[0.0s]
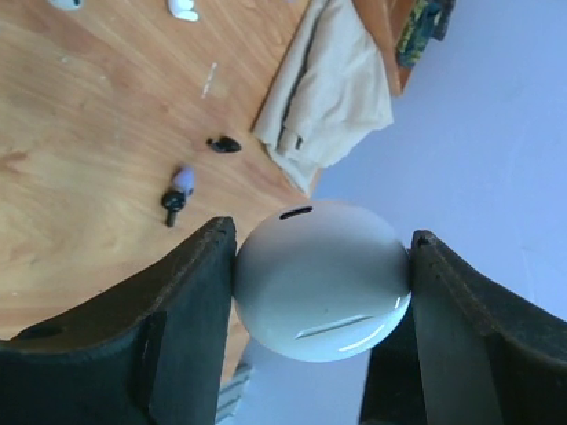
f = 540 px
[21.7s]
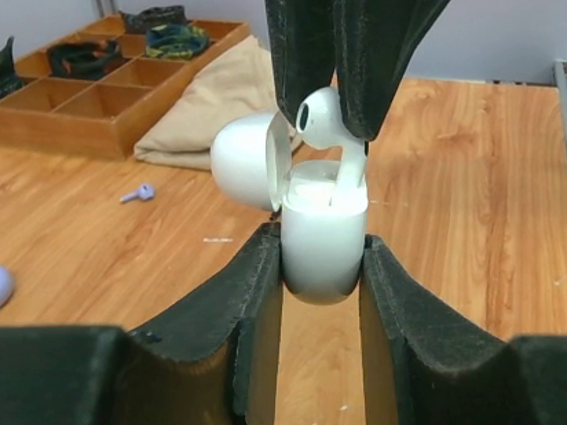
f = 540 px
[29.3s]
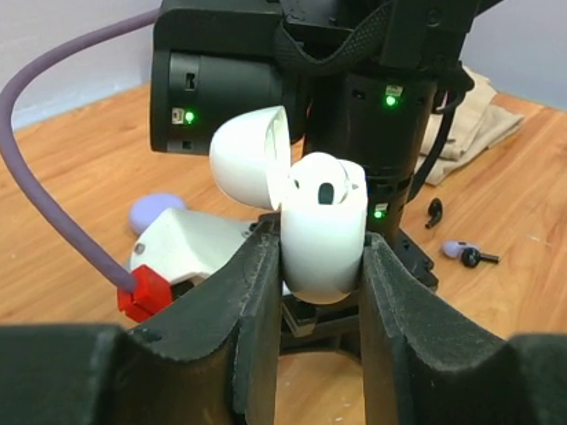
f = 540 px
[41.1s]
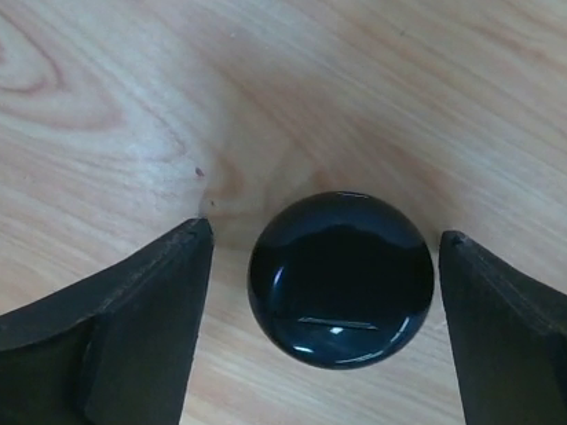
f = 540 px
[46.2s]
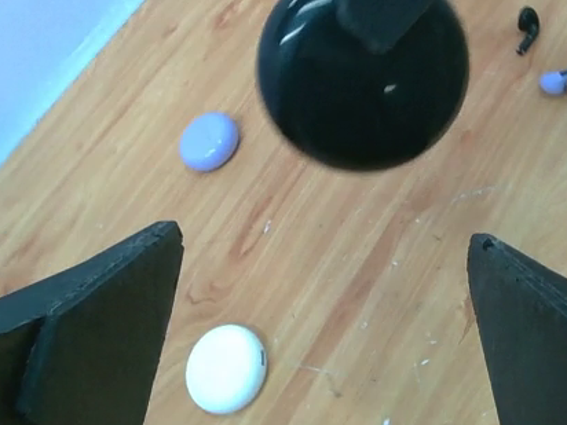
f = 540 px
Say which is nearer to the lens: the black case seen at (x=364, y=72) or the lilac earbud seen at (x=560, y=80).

the black case

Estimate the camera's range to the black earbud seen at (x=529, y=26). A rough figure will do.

about 34 cm

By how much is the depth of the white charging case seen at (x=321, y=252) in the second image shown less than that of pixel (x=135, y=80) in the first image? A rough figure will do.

18 cm

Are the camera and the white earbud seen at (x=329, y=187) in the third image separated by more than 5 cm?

yes

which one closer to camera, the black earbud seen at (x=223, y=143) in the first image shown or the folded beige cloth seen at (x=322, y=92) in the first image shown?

the black earbud

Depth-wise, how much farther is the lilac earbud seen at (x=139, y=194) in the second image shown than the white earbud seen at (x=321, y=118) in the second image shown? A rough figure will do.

about 41 cm

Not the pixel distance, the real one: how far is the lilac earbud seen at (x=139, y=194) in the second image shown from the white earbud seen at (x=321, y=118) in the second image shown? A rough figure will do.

about 44 cm

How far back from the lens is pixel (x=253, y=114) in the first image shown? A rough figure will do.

about 46 cm

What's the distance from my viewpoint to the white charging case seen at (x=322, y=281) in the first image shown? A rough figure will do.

about 14 cm

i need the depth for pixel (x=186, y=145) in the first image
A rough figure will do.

about 38 cm

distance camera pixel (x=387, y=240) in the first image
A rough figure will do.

about 14 cm

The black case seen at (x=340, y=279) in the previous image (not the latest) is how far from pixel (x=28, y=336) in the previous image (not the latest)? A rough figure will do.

about 8 cm

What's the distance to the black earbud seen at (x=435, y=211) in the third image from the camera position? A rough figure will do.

about 49 cm

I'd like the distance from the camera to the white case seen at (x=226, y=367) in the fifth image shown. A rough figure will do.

about 31 cm

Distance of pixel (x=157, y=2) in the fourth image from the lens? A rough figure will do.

about 13 cm

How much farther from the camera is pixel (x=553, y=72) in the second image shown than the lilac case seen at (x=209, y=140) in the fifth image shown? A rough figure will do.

31 cm

